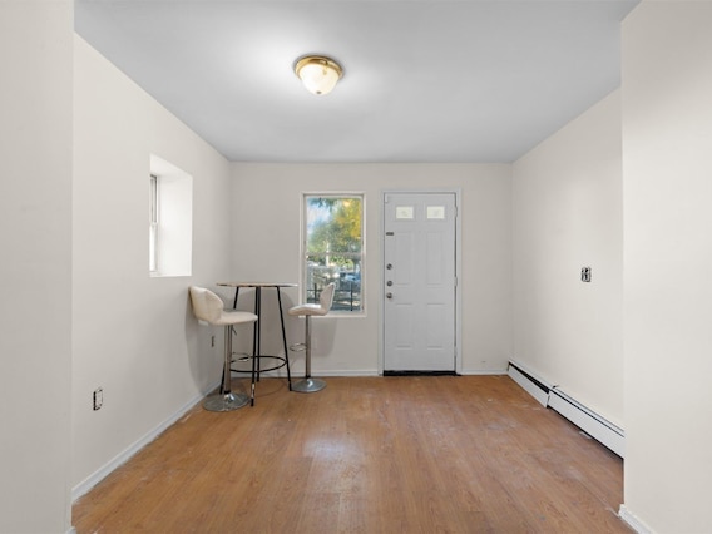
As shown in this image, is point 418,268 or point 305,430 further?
point 418,268

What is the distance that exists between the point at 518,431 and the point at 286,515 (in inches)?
71.0

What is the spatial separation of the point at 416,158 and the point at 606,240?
6.81 feet

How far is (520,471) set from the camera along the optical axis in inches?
81.7

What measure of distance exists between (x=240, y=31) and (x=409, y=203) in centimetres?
262

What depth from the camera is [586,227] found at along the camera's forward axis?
8.64ft

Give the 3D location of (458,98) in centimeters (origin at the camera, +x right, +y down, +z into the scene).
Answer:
(73, -120, 244)

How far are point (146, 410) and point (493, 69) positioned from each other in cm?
322

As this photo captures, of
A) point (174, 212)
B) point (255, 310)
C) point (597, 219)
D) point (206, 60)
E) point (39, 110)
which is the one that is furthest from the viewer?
point (255, 310)

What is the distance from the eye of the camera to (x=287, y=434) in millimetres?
2594

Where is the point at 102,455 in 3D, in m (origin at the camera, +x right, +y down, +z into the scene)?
(-1.47, 1.10, 2.07)

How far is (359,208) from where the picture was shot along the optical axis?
415cm

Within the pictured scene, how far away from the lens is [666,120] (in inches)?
55.2

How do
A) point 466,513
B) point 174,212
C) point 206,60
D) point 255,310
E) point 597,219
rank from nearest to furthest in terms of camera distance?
point 466,513 → point 206,60 → point 597,219 → point 174,212 → point 255,310

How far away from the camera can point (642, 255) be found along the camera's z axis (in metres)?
1.53

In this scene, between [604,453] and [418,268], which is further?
[418,268]

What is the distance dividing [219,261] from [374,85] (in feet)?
7.92

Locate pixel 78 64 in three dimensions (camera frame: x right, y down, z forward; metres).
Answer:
(-1.44, -1.05, 1.86)

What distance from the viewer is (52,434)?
117 cm

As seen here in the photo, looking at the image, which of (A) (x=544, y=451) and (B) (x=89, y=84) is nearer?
(B) (x=89, y=84)

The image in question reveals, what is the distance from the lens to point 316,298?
166 inches

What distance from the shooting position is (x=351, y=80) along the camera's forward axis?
2218 millimetres

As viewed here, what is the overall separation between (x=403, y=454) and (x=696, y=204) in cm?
205
